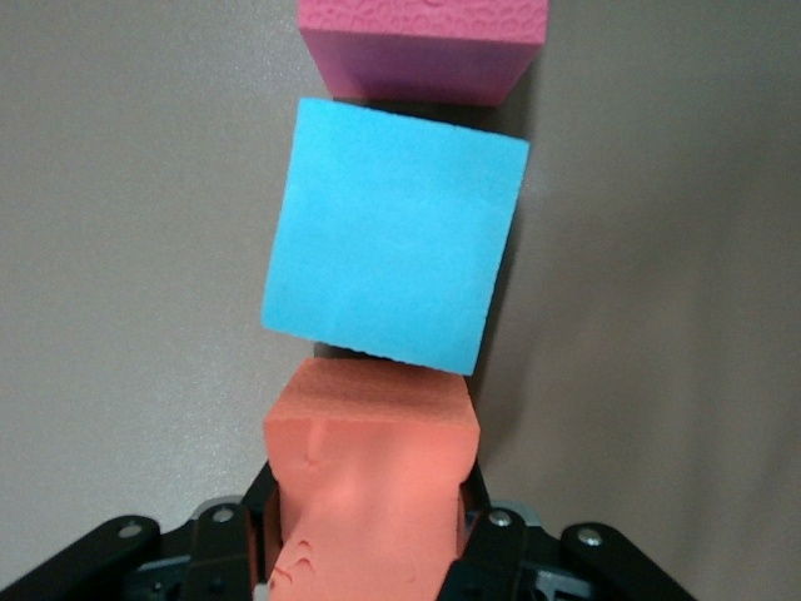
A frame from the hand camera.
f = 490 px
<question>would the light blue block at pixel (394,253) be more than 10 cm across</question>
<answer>No.</answer>
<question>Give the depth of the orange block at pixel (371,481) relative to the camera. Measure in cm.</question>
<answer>13.0 cm.</answer>
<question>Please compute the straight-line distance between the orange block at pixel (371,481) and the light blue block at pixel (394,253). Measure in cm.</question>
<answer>6.1 cm.</answer>
